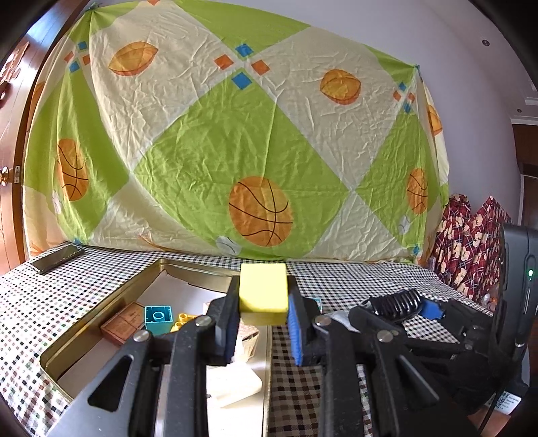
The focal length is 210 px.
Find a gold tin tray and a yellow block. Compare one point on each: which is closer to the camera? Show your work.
Gold tin tray: pixel (100, 312), depth ≈ 16.8 cm
Yellow block: pixel (263, 290), depth ≈ 10.2 cm
Compare the depths: 10.2 < 16.8
Answer: yellow block
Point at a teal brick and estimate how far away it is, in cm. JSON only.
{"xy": [157, 318], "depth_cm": 18.7}
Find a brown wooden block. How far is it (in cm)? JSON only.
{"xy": [123, 321], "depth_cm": 18.6}
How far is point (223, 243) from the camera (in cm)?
48.5
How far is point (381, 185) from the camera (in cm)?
52.1
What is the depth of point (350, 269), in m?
0.523
